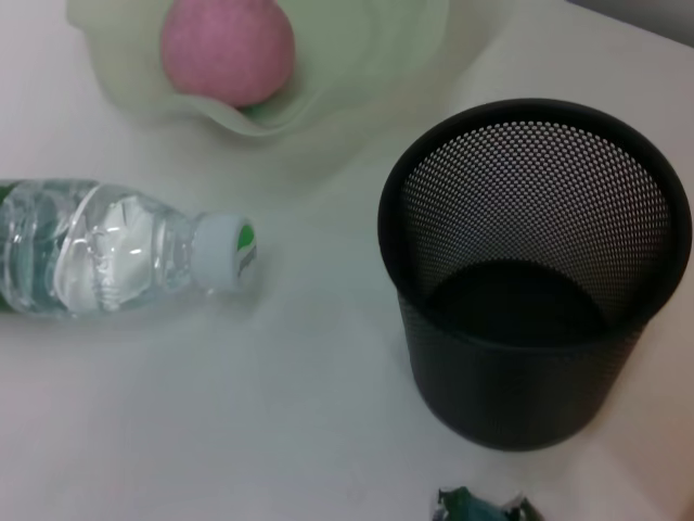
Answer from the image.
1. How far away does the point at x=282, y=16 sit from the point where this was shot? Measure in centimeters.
32.5 cm
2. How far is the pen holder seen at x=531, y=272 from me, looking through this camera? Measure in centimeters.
27.6 cm
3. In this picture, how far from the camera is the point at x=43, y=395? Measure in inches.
11.3 in
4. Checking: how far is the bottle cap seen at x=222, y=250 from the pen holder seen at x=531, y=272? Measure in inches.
5.0 in
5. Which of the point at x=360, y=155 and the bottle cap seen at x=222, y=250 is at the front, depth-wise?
the bottle cap seen at x=222, y=250
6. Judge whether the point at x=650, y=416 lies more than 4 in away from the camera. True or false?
true
